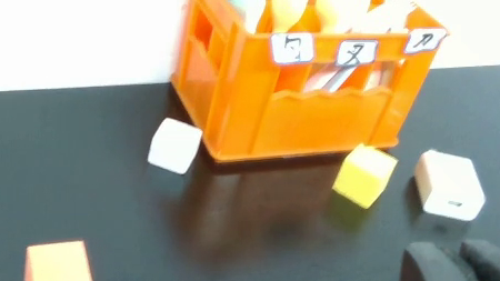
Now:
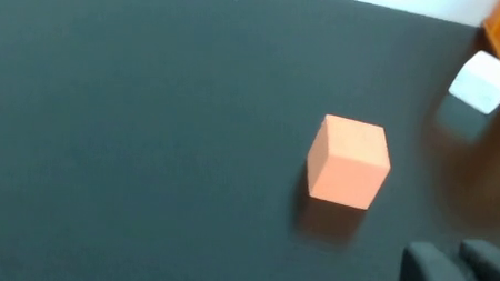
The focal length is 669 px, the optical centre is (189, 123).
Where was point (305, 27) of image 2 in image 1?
[6, 134]
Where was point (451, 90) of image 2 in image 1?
[150, 161]
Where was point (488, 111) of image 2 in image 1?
[184, 171]
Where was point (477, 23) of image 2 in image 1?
[166, 79]
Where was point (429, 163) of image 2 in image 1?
[139, 245]
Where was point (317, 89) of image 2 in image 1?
[27, 203]
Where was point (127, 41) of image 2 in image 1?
out of view
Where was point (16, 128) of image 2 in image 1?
out of view
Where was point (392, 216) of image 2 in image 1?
out of view
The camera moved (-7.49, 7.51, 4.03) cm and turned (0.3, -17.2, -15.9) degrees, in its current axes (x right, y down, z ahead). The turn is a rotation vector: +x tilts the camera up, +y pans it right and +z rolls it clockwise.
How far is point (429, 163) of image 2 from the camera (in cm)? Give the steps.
In image 1: (139, 245)
Lens distortion: small
Without the rotation = (139, 245) rotated by (-0.3, 17.2, 15.9) degrees = (307, 260)
Disparity in x = 307 − 429 = -122 px
Pixels from centre = 307 − 189 = 118 px
Depth = (focal length × move right − pixels from centre × move ahead) / disparity = (669 × (-7.49) − 118 × 4.03) / (-122) = (-5010.81 − 475.54) / (-122) = -5486.35 / (-122) = 45.0 cm
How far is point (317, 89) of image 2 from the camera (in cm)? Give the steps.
In image 1: (27, 203)
Lens distortion: small
Without the rotation = (27, 203) rotated by (-0.3, 17.2, 15.9) degrees = (213, 185)
Disparity in x = 213 − 317 = -104 px
Pixels from centre = 213 − 189 = 24 px
Depth = (focal length × move right − pixels from centre × move ahead) / disparity = (669 × (-7.49) − 24 × 4.03) / (-104) = (-5010.81 − 96.72) / (-104) = -5107.53 / (-104) = 49.1 cm
